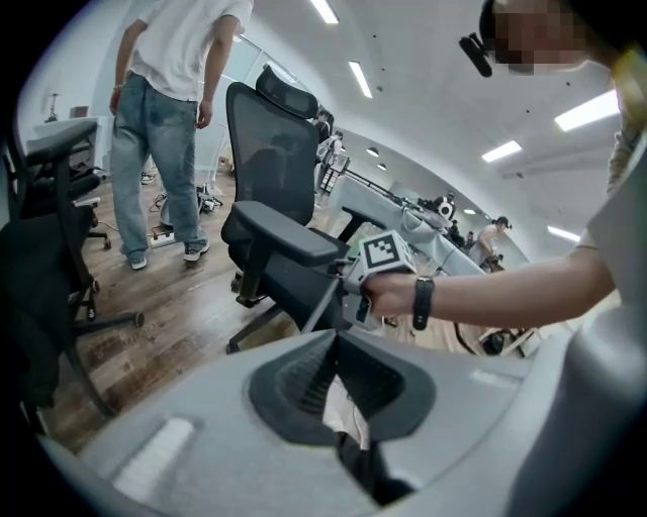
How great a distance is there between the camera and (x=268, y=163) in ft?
1.667

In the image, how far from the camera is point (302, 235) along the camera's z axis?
24.9 centimetres

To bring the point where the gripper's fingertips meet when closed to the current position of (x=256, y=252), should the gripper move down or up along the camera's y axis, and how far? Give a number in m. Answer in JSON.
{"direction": "up", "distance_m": 0.059}

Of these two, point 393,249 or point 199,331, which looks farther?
point 199,331

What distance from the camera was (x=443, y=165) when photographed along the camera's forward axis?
3.196m

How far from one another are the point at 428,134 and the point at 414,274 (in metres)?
4.950

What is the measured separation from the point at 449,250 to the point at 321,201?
114.86 inches

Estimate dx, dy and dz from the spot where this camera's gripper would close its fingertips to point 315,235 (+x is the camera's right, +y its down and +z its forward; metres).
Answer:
(-0.034, -0.088, 0.154)

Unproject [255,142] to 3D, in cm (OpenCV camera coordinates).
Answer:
(-26.7, -40.0, 43.4)

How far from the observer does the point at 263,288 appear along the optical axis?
0.411m

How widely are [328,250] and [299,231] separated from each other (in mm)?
66

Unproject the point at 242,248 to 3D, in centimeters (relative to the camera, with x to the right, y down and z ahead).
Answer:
(-29.0, -2.2, 45.7)

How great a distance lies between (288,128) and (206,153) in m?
2.212

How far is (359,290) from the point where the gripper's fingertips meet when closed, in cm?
13.0

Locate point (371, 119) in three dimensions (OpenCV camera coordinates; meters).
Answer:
(1.157, -3.876, 3.394)

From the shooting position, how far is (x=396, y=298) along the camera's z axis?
0.657 feet

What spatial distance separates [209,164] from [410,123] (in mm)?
4738

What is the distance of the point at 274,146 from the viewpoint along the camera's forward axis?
511 mm

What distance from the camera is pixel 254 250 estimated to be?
317mm

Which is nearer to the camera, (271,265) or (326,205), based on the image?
(271,265)

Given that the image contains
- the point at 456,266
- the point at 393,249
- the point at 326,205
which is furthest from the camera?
the point at 326,205

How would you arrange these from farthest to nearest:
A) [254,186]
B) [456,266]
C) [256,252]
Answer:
1. [456,266]
2. [254,186]
3. [256,252]

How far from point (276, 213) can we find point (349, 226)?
1.754 ft

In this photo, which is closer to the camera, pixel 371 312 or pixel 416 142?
pixel 371 312

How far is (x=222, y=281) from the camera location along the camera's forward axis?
80.1 cm

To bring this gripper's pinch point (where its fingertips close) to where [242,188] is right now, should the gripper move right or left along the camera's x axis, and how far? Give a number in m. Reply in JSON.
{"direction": "left", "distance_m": 0.301}

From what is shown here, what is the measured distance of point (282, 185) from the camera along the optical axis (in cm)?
60.0
